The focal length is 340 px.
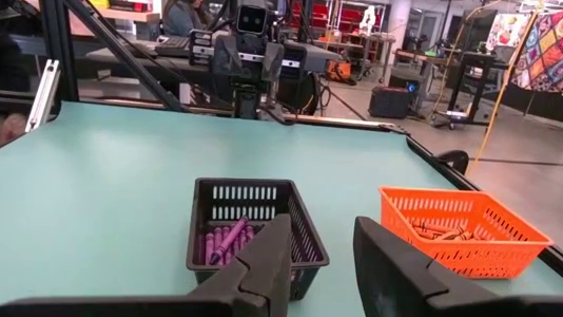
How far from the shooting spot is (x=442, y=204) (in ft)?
1.400

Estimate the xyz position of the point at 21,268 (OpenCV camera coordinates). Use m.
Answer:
(-0.214, 0.091, 0.281)

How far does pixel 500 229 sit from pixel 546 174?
3484 millimetres

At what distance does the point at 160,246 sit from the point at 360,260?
0.933 ft

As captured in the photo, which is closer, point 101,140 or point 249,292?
point 249,292

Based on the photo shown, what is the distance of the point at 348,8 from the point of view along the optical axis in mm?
3986

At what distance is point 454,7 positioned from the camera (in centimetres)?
380.0

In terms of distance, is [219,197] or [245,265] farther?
[219,197]

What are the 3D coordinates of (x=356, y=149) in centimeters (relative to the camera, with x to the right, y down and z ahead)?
(15.3, -1.8, 69.0)

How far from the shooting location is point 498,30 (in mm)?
3608

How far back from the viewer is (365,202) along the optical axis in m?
0.473

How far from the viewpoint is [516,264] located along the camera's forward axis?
1.104 ft

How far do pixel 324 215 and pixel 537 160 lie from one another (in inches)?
153.20

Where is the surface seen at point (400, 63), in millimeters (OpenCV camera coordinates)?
(1392, -1103, 3995)

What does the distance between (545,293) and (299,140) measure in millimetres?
473

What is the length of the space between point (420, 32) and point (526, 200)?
2.306 m

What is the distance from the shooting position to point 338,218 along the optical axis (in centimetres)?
42.4

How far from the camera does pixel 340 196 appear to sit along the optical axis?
48.3 cm

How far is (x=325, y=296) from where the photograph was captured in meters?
0.292

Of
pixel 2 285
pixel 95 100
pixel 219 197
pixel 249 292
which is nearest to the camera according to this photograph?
pixel 249 292

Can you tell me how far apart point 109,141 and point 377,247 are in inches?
23.01

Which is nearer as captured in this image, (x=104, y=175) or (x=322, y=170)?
(x=104, y=175)

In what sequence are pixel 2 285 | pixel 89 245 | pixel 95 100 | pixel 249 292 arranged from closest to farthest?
pixel 249 292, pixel 2 285, pixel 89 245, pixel 95 100
